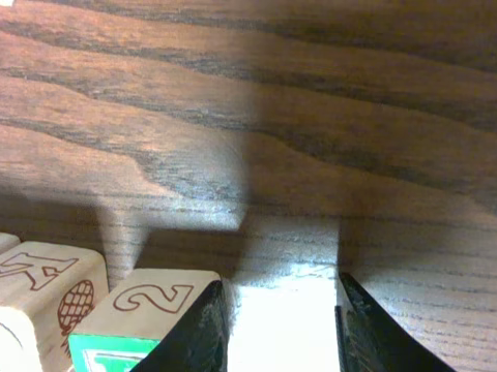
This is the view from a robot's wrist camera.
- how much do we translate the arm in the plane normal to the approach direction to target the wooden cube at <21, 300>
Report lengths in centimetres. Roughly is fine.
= 6 left, then 1 up
